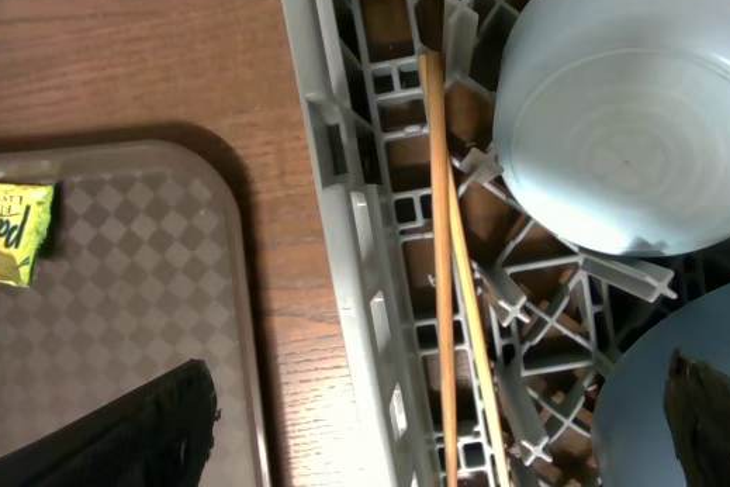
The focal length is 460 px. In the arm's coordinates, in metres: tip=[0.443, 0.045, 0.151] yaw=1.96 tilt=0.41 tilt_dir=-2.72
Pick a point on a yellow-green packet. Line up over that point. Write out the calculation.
Yellow-green packet: at (17, 203)
Spot straight below the gripper: (436, 297)
Gap right in the picture ≈ -0.230 m
Gap up in the picture ≈ 0.047 m
Picture right, in the arm's axes = (cos(yaw), sin(yaw)) = (cos(1.96), sin(1.96)) = (-0.379, 0.925)
Picture up, in the arm's axes = (-sin(yaw), cos(yaw)) = (-0.925, -0.379)
Move = gap right × picture right + gap up × picture up = -0.230 × (-0.379, 0.925) + 0.047 × (-0.925, -0.379) = (0.044, -0.231) m
Target = tip + move = (0.443, 0.045) + (0.044, -0.231) = (0.487, -0.186) m
Distance to move = √(0.044² + (-0.231)²) = 0.235 m
Lined up to begin with (within 0.02 m)? 0.235 ≥ 0.02, so no
